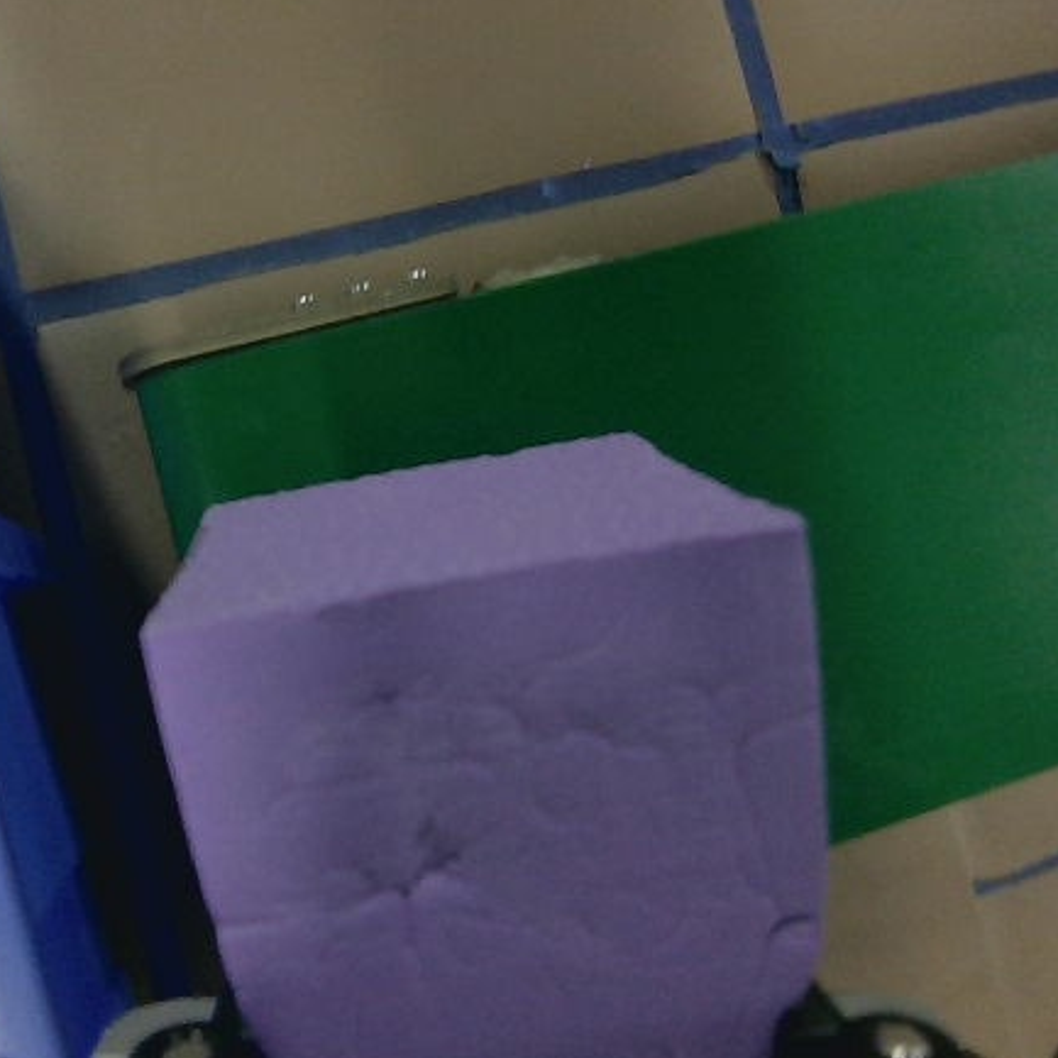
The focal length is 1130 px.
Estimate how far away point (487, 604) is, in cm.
10.3
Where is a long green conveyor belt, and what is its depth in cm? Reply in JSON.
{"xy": [939, 370], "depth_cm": 28.2}
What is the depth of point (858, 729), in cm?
27.1
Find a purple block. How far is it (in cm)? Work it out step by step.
Position in the image: (492, 704)
Edges: (183, 816), (820, 753)
Span in the image = √((820 - 183)² + (816 - 753)²) = 640 px
Actual span ≈ 6.0 cm
Distance = focal length · actual span / span in the image = 1130 · 6.0 / 640 = 10.6 cm
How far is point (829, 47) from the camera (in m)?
0.36
